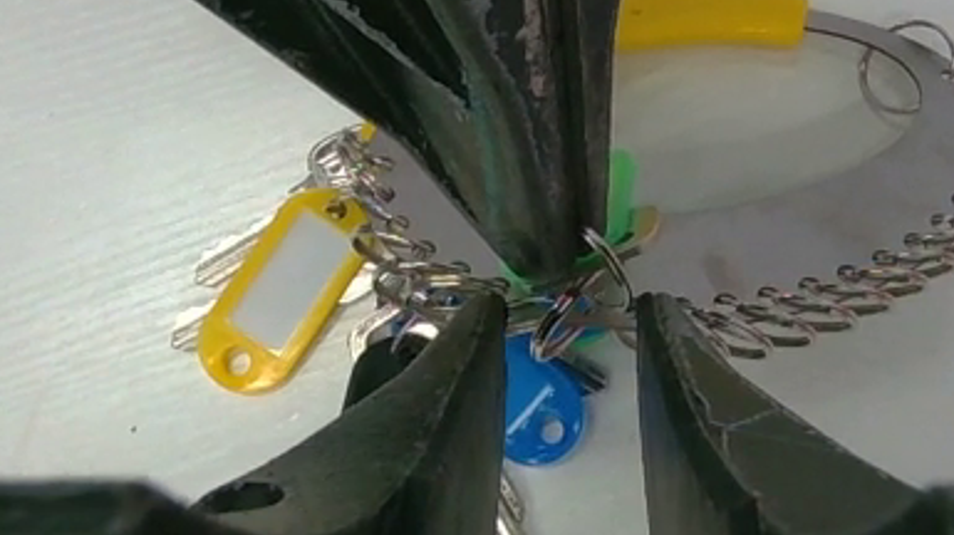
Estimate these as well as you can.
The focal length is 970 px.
The yellow-tagged key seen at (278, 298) stays where it is. Does the blue tag need to be moved left or right to reach it? -> Left.
Judging by the image, which way, down or up, should the blue tag go to reach the yellow-tagged key? -> Up.
Can you confirm whether the yellow-tagged key is wider than 0.06 metres? Yes or no? -> No.
